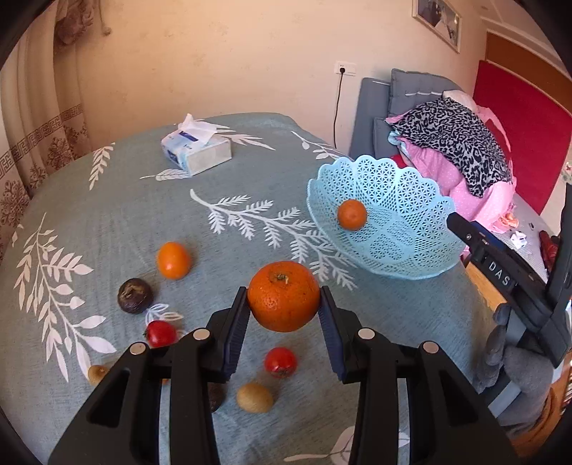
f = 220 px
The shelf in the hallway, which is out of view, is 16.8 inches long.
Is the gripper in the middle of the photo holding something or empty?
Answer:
The gripper is holding a round orange object between its fingers.
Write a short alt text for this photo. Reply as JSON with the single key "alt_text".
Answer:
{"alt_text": "A black robot gripper holds an orange fruit above a table with a leaf-patterned cloth, scattered fruit and a light blue basket."}
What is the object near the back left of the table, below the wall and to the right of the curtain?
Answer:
A box of tissues
Give the depth of the blue basket located at (404, 200) relative to the camera. (in metres) A rough figure will do. Answer in a sentence.
Answer:
The distance between the lens and the blue basket located at (404, 200) is 0.31 m.
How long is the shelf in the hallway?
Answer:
The shelf in the hallway is 16.8 inches long.
How far would I have to move to get from the tablecloth located at (107, 222) to the blue basket located at (404, 200) in a straight line? (in metres) A rough figure will do. Answer in a sentence.
Answer:
The distance from the tablecloth located at (107, 222) to the blue basket located at (404, 200) is 0.47 m.
